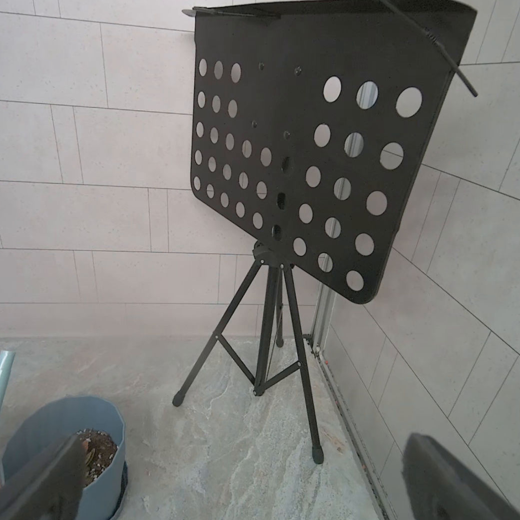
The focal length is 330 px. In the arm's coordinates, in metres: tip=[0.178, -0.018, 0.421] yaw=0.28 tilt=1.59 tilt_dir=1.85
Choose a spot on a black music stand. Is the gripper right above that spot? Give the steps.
Black music stand: pixel (311, 148)
Going straight down, the gripper lands: below the picture
Gap right in the picture ≈ 0.075 m
Gap up in the picture ≈ 0.343 m
Picture right, in the arm's axes = (cos(yaw), sin(yaw)) = (cos(0.28), sin(0.28)) = (0.961, 0.276)
Picture up, in the arm's axes = (-sin(yaw), cos(yaw)) = (-0.276, 0.961)
Move = gap right × picture right + gap up × picture up = 0.075 × (0.961, 0.276) + 0.343 × (-0.276, 0.961) = (-0.023, 0.350) m
Goal = tip + move = (0.178, -0.018) + (-0.023, 0.350) = (0.155, 0.332) m
Length of the move = √((-0.023)² + 0.350²) = 0.351 m
Lined up (within 0.02 m)? 0.351 ≥ 0.02, so no
